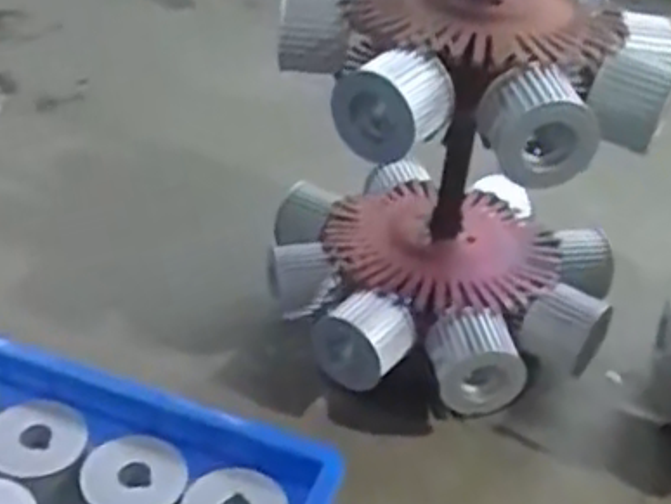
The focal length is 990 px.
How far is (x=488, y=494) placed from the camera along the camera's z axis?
2.939 feet

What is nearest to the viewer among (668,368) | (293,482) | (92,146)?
(293,482)

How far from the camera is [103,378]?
2.527ft

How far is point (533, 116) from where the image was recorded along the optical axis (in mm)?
709

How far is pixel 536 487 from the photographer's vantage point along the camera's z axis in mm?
895

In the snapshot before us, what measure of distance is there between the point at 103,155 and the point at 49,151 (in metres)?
0.074

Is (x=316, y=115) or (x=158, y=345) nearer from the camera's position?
(x=158, y=345)

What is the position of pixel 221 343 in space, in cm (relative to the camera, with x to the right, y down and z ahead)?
(-11.6, 9.3, 99.7)

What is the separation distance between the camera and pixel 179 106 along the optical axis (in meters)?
1.372

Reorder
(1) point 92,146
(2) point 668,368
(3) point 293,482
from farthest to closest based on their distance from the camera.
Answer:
(1) point 92,146, (2) point 668,368, (3) point 293,482

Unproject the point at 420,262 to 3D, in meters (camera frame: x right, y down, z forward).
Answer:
(0.082, 0.010, 0.957)

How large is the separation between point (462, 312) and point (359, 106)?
231 millimetres

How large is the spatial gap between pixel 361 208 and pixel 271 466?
357 mm

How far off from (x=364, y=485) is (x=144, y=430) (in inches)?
10.09

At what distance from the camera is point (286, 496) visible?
27.95 inches

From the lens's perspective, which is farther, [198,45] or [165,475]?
[198,45]

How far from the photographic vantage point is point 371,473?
3.026ft

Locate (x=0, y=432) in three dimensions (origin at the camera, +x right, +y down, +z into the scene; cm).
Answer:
(-25.7, 13.9, 74.5)

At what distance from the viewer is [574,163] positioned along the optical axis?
2.425 feet

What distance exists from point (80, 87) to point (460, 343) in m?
0.887

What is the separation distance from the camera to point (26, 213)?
124.1 centimetres

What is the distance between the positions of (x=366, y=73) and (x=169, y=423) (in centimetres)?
30.4
